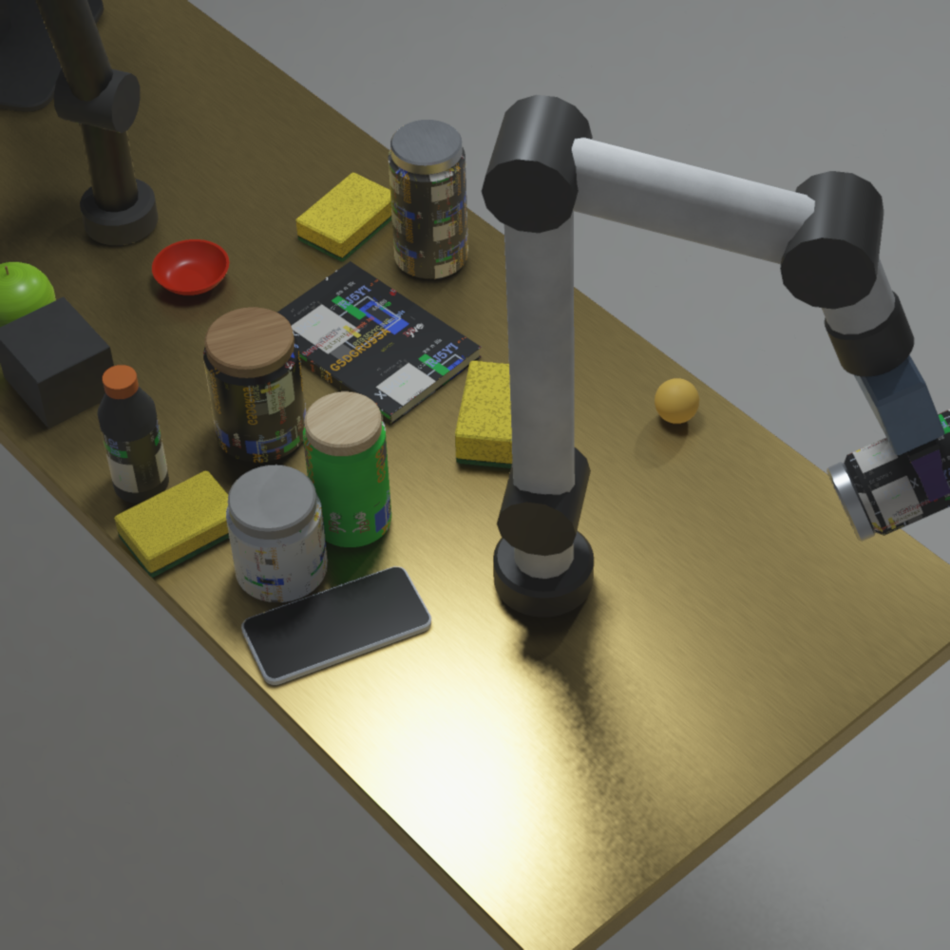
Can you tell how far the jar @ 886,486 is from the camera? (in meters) Around 1.63 metres.
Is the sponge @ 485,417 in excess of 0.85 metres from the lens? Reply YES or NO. YES
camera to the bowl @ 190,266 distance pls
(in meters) 2.15 metres from the camera.
